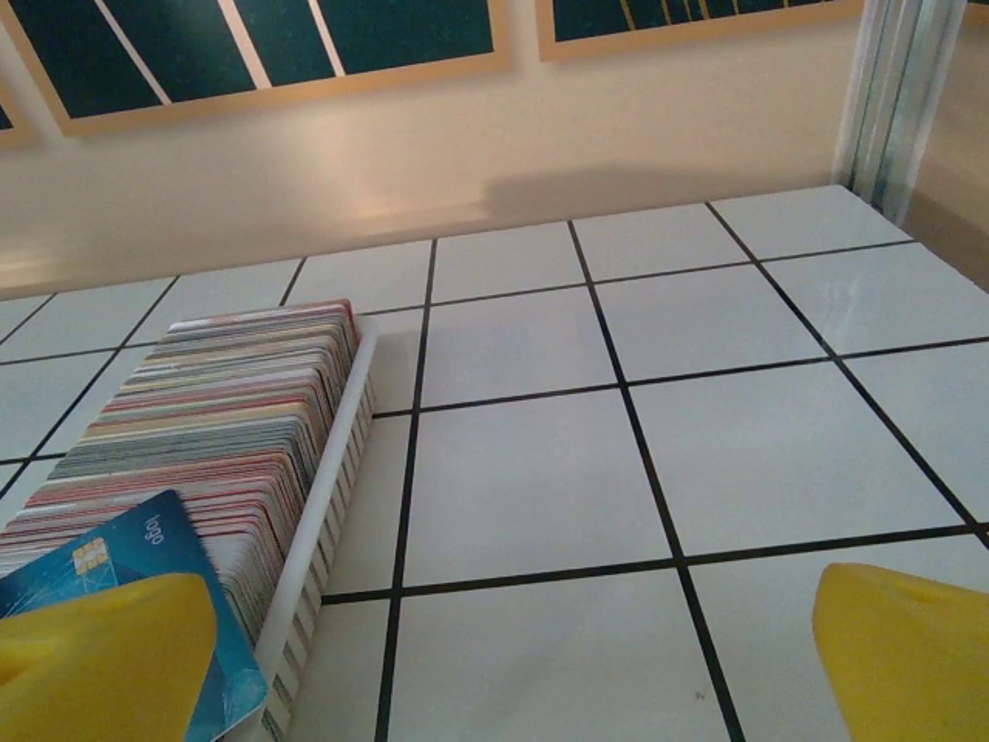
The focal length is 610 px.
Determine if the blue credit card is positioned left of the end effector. Yes
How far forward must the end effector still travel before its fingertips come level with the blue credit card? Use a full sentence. Ignoring sideways offset, the blue credit card is ahead of the fingertips along the gripper's axis by 64 millimetres.
